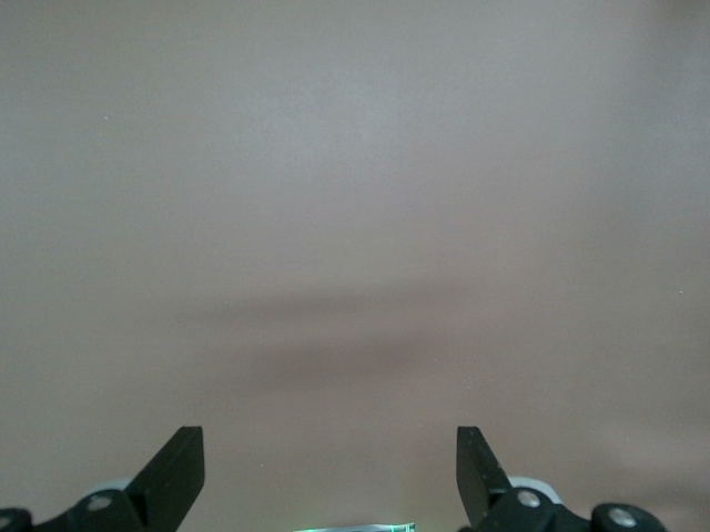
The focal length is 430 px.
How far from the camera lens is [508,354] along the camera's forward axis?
642 millimetres

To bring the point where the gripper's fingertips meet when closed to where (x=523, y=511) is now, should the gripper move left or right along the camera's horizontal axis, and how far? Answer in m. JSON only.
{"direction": "right", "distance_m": 0.048}

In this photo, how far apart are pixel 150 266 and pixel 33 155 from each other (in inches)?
7.91

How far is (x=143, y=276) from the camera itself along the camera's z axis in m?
0.592

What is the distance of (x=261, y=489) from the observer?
26.18 inches

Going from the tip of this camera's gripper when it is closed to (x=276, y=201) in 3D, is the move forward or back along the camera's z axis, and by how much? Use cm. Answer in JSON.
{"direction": "forward", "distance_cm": 41.7}

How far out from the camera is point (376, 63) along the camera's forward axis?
0.554m

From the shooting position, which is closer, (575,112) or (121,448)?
(575,112)

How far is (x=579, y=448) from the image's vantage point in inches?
26.79

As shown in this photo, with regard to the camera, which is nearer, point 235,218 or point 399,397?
point 235,218

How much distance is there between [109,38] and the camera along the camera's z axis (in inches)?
20.94

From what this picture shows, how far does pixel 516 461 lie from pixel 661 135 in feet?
1.731

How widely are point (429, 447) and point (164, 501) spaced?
606 millimetres

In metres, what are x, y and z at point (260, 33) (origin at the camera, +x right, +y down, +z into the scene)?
(-0.124, -0.300, 0.540)

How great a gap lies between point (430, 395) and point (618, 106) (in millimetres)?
484

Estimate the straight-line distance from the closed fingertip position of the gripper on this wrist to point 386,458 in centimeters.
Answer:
55.4

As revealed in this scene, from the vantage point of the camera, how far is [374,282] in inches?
24.01

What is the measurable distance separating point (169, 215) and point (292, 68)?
0.254 metres

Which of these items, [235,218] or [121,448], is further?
[121,448]

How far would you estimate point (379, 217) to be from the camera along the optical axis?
0.592 meters

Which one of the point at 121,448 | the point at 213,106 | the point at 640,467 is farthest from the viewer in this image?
the point at 640,467

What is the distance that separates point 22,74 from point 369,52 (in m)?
0.437

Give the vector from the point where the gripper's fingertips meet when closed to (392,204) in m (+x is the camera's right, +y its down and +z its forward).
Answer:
(0.057, -0.153, 0.426)

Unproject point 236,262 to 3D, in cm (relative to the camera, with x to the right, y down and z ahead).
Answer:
(-16.8, -1.2, 59.5)

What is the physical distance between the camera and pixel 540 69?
56.6 cm

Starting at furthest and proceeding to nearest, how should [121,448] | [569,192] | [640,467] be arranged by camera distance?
[640,467], [121,448], [569,192]

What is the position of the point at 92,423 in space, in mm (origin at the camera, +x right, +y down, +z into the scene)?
(-393, 227, 630)
